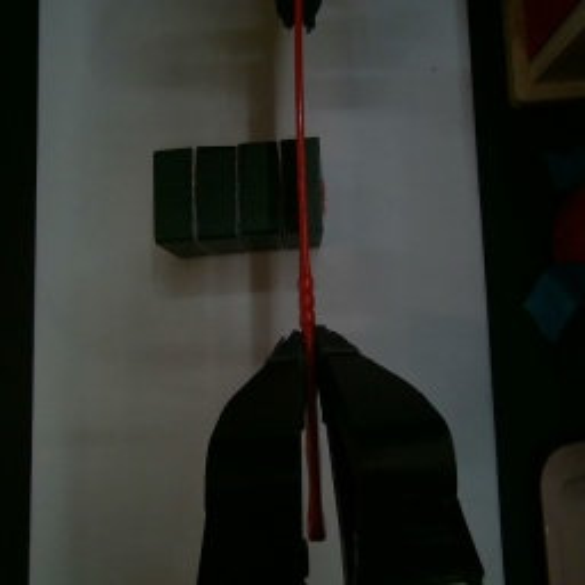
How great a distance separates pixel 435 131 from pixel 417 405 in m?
0.15

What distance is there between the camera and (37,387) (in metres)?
0.19

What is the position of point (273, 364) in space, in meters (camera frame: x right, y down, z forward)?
(-0.006, 0.015, 0.104)

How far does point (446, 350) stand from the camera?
18.6 centimetres

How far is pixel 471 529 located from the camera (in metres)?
0.18

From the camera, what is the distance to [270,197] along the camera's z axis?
0.16 m

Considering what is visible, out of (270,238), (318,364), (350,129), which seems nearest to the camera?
(318,364)

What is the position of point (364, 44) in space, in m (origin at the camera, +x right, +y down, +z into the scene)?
(0.039, -0.103, 0.196)

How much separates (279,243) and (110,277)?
93 millimetres

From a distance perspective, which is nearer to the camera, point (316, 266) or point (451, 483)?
point (451, 483)

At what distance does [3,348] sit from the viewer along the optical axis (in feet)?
0.61

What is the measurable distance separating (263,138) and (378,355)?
0.11 meters

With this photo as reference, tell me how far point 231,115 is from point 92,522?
176 millimetres

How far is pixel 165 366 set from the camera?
187 mm

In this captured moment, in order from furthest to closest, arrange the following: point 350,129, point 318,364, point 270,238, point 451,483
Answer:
point 350,129
point 270,238
point 318,364
point 451,483

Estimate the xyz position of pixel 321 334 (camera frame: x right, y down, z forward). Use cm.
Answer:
(0.9, 1.0, 12.1)

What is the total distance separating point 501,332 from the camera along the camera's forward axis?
0.19 metres

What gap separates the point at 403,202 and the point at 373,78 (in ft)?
0.18

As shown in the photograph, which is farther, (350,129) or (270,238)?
(350,129)

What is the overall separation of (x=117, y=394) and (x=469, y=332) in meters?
0.19

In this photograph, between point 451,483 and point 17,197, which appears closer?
point 451,483

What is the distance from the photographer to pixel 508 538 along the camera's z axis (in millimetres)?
180

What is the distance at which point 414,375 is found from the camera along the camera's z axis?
0.609 feet
